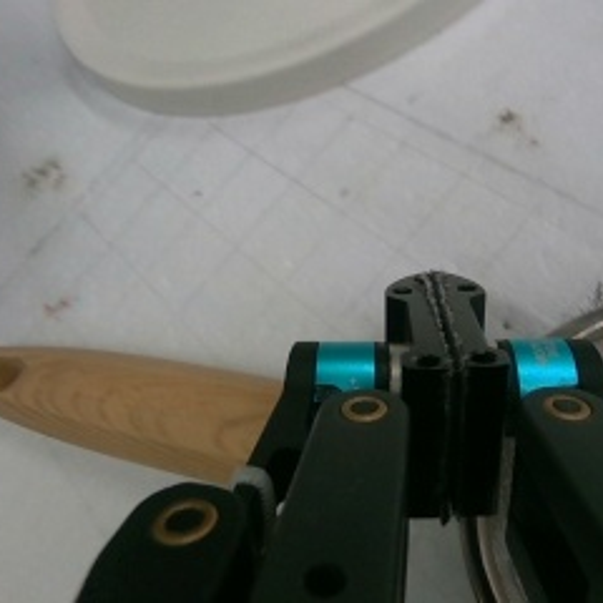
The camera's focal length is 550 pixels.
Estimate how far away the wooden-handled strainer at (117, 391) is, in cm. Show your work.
Physical size: about 2.4 cm
Opposite edges: (105, 453), (125, 354)
Apparent size = sqrt((125 - 105)^2 + (453 - 354)^2) = 101 px
Depth = focal length * physical size / apparent size = 550 * 2.4 / 101 = 13.1 cm
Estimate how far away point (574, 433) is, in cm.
6.3
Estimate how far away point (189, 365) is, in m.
0.132
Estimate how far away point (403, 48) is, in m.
0.149
